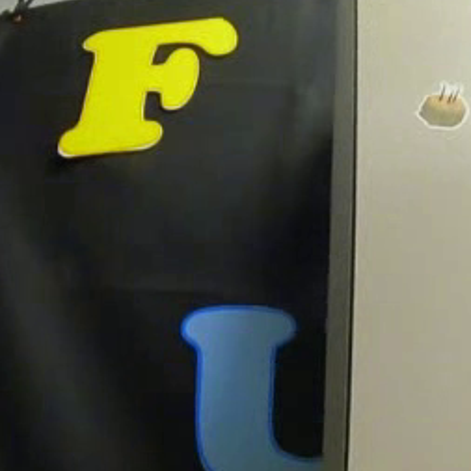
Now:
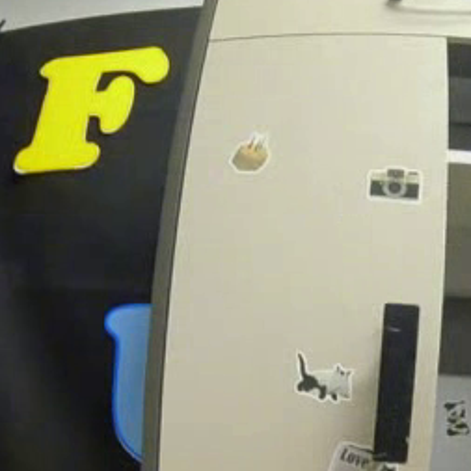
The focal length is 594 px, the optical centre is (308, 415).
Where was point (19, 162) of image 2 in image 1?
[65, 145]
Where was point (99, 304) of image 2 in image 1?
[173, 307]
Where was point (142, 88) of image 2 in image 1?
[208, 61]
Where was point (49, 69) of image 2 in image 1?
[94, 43]
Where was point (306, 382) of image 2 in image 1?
out of view
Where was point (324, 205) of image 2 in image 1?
out of view
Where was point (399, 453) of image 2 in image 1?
out of view
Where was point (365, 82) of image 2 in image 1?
out of view
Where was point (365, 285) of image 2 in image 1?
out of view
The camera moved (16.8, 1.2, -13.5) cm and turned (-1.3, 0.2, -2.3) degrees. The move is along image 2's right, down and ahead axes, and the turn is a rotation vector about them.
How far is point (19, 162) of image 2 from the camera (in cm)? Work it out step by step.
In image 1: (65, 145)
Lens distortion: too large to triangulate
Depth by eye ≈ 93.4 cm
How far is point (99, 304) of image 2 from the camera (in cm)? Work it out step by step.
In image 1: (173, 307)
Lens distortion: too large to triangulate
Depth by eye ≈ 95.9 cm
